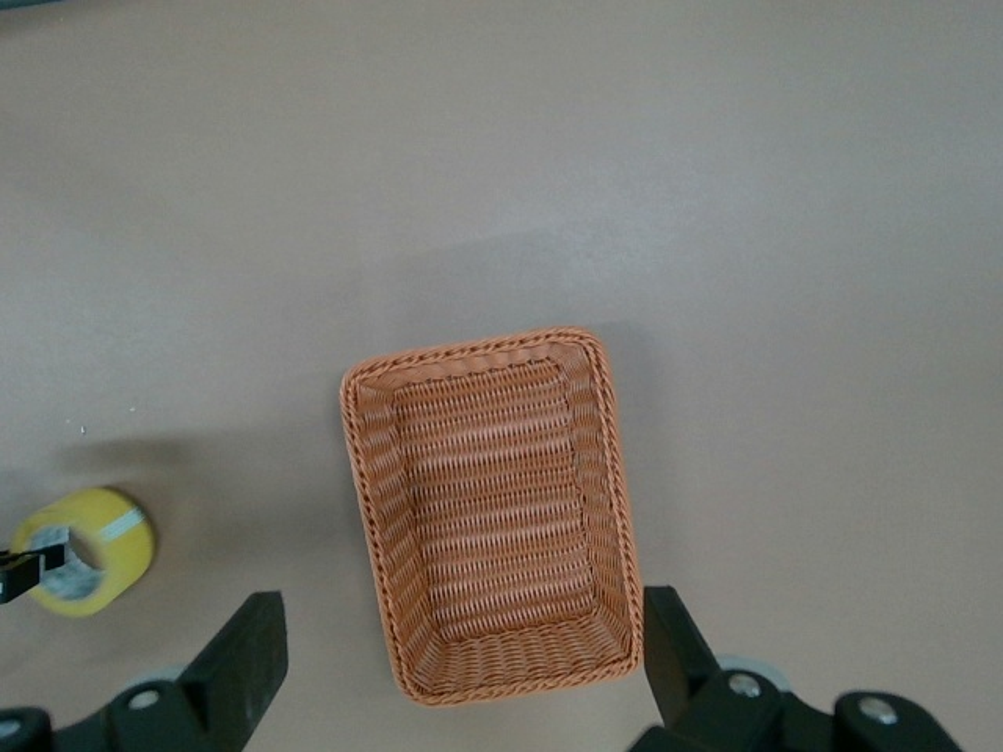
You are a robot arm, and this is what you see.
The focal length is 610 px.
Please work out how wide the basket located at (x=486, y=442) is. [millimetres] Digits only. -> 239
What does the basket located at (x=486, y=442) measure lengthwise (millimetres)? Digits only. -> 335
